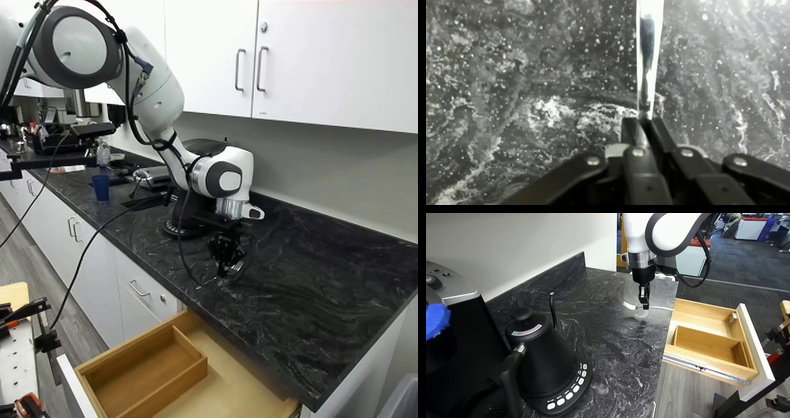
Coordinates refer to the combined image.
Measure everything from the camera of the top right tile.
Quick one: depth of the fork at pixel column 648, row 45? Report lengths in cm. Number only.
15.4
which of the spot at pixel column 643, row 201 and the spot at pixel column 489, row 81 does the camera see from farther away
spot at pixel column 489, row 81
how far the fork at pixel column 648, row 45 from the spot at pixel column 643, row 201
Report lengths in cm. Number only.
8.3
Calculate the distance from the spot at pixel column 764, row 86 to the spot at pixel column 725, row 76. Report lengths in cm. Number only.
2.5
